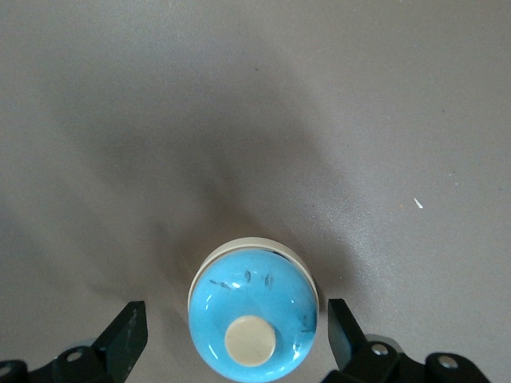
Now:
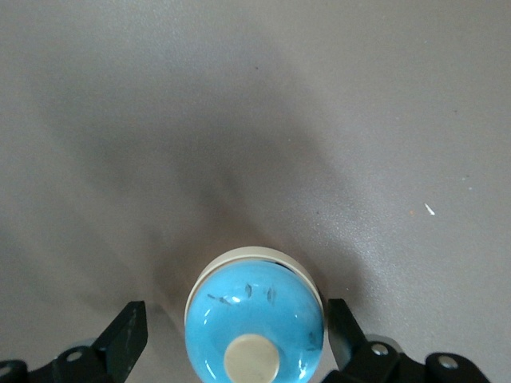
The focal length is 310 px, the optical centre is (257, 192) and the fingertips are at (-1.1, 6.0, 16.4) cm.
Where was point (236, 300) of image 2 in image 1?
[236, 285]
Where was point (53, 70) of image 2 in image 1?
[64, 70]
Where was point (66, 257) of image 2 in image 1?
[76, 247]
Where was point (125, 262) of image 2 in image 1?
[132, 252]
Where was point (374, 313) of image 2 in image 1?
[365, 300]
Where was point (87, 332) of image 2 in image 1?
[96, 318]
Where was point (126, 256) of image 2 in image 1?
[133, 246]
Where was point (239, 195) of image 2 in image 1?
[240, 188]
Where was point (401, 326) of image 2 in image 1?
[390, 313]
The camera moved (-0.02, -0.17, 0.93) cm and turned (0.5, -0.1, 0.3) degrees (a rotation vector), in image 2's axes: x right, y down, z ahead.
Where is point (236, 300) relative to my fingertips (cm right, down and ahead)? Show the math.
Match in image 1: (236, 285)
Lens distortion: small
Without the rotation = (236, 285) rotated by (-0.5, 0.1, -0.3) degrees = (237, 288)
Shift in y = 288 - 300 = -12 px
Pixels from centre = 288 - 192 = 96 px
Depth = (focal length × move down - pixels from centre × move ahead) / shift = (310 × (-0.17) - 96 × 0.93) / (-12) = (-52.7 - 89.28) / (-12) = -141.98 / (-12) = 11.8 cm
Right of the camera = (x - centre x) × depth / focal length = (236 - 257) × 11.8 / 310 = -0.8 cm
Down from the camera = (y - centre y) × depth / focal length = (300 - 192) × 11.8 / 310 = 4.1 cm
Offset = (right, down, depth) - fingertips = (-0.8, 4.1, 11.8) - (-1.1, 6.0, 16.4) = (0.3, -1.9, -4.6) cm
Would closing now pinch that exact spot? no
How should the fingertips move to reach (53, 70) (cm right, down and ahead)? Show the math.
Match in image 1: (64, 70)
Lens distortion: small
Without the rotation = (64, 70) rotated by (-0.5, 0.1, -0.3) degrees = (65, 74)
Shift in x = 65 - 53 = 12 px
Pixels from centre = 65 - 257 = -192 px
Depth = (focal length × move right - pixels from centre × move ahead) / shift = (310 × (-0.02) - (-192) × 0.93) / 12 = (-6.2 - (-178.56)) / 12 = 172.36 / 12 = 14.4 cm
Right of the camera ≈ -9.6 cm
Down from the camera ≈ -5.8 cm
Offset = (right, down, depth) - fingertips = (-9.6, -5.8, 14.4) - (-1.1, 6.0, 16.4) = (-8.5, -11.8, -2.0) cm
Would closing now pinch that exact spot? no
